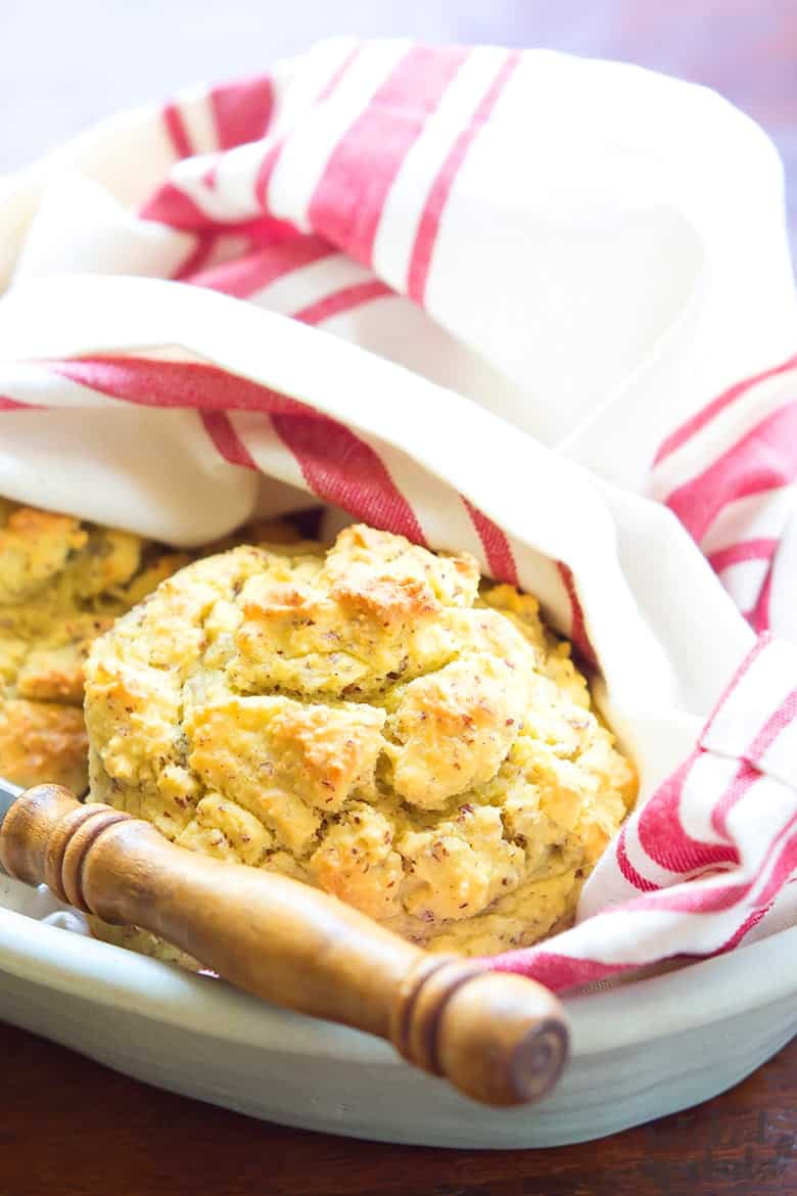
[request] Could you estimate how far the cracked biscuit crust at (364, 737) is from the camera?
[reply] 32.7 cm.
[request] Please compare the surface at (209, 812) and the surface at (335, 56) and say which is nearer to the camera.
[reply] The surface at (209, 812).
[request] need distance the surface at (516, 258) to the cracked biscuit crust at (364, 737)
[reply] 11.4 cm.
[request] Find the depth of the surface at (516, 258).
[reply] 39.4 cm.
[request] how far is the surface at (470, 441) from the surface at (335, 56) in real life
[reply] 12.1 cm.
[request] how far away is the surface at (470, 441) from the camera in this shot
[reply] 36.0 cm.
